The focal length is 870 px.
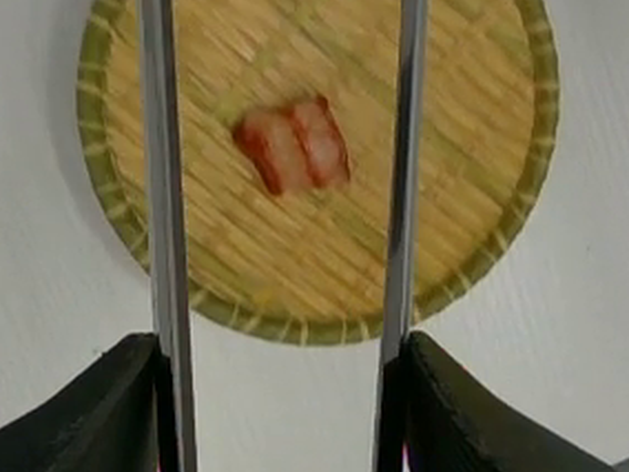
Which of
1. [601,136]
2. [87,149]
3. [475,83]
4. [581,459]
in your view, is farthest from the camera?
[601,136]

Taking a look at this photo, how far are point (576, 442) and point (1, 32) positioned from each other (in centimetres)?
28.8

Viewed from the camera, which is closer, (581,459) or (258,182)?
(581,459)

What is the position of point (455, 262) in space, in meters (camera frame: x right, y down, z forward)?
(0.054, 0.010, 0.336)

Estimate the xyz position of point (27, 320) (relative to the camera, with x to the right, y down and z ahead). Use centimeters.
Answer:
(-10.7, 3.1, 31.5)

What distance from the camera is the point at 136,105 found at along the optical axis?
0.989 ft

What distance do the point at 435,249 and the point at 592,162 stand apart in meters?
0.084

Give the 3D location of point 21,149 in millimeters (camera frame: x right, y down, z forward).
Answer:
(-106, -31, 308)

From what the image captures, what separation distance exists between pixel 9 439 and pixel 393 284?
23.9cm

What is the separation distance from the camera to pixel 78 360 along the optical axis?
1.057 ft

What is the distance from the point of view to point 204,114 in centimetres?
31.2

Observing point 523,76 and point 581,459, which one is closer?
point 581,459

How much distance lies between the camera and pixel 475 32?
1.086ft

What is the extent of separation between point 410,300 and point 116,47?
0.142m

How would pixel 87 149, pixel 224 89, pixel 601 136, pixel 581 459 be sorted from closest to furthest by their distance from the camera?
pixel 581 459, pixel 87 149, pixel 224 89, pixel 601 136

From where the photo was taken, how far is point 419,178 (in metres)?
0.335

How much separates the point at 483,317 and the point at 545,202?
5.4cm

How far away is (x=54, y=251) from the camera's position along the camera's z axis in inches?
12.40

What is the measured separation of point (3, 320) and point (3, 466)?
240 millimetres

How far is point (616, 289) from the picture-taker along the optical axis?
375 mm

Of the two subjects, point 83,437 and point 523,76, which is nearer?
point 83,437

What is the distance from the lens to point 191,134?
0.311 metres

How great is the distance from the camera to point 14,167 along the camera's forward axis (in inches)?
12.12
